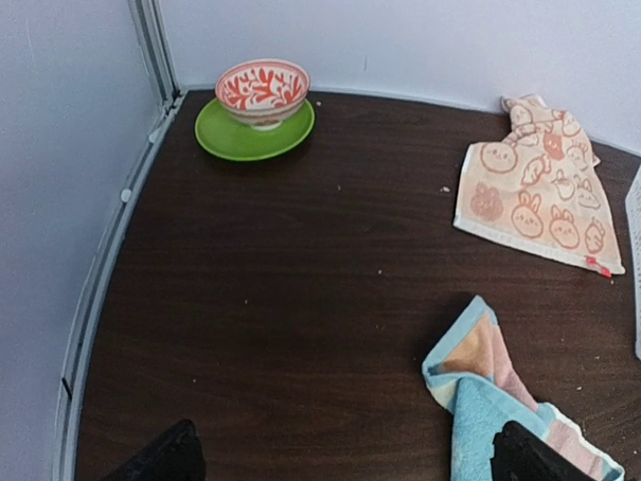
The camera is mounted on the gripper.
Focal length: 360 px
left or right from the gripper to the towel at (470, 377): right
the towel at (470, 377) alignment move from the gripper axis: 10.0 centimeters right / 11.0 centimeters down
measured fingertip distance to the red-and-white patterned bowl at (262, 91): 44.8 centimeters
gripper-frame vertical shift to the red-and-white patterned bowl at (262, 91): 11.5 centimeters up
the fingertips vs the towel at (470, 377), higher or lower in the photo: lower
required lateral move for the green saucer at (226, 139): left
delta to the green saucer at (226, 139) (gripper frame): 14.9 centimeters left / 5.7 centimeters up / 36.1 centimeters forward
